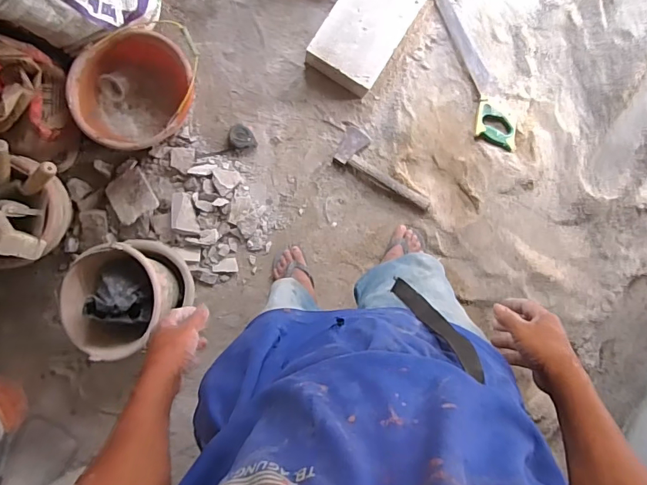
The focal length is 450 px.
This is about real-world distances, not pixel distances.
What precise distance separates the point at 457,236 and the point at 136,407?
0.972m

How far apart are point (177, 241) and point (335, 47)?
0.673 m

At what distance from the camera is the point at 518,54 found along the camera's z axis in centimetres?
129.0

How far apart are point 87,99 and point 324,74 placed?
61.6cm

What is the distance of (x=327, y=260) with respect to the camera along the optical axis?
1.309 metres

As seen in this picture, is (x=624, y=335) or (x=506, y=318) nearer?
(x=506, y=318)

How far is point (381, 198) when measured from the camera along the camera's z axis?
129.9 cm

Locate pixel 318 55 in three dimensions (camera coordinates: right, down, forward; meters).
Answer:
(-0.012, -0.501, 1.144)

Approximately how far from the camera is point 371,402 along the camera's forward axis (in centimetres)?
33.3

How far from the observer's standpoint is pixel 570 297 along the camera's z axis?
4.114ft

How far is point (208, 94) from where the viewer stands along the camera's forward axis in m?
1.233

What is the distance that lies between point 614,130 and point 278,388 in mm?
1339

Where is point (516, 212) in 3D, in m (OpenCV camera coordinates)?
(0.543, -0.090, 1.242)

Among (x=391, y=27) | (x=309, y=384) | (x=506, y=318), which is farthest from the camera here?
(x=391, y=27)

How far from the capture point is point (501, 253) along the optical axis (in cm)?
124.0

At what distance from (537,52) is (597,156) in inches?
14.07

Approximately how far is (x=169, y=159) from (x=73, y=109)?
265mm

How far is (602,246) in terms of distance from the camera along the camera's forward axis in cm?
129.7

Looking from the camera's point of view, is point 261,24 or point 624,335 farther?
point 624,335

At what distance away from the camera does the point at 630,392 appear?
1416 mm

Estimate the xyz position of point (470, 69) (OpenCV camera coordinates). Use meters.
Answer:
(0.433, -0.512, 1.260)

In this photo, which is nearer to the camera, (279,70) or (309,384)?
(309,384)

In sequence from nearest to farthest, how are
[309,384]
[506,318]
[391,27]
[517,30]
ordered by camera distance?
1. [309,384]
2. [506,318]
3. [391,27]
4. [517,30]
